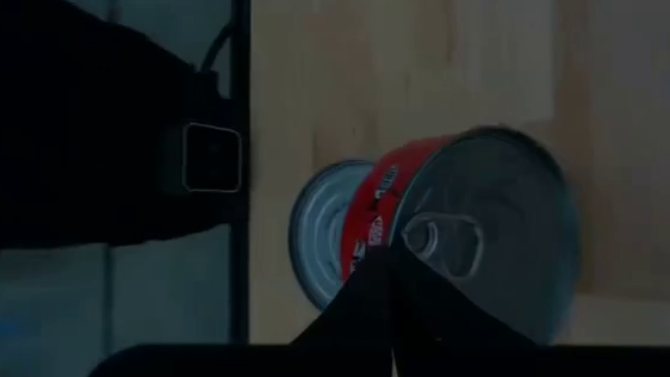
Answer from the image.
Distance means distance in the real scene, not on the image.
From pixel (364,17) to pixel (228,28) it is 4.5 inches.
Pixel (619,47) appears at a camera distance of 6.3 inches.
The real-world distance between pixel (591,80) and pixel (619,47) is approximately 0.6 inches.
